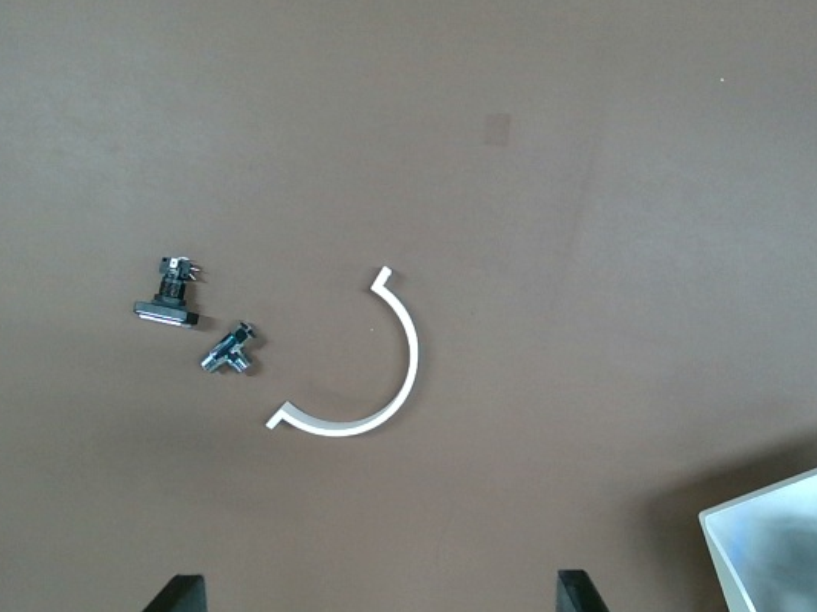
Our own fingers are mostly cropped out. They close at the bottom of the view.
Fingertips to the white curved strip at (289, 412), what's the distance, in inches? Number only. 17
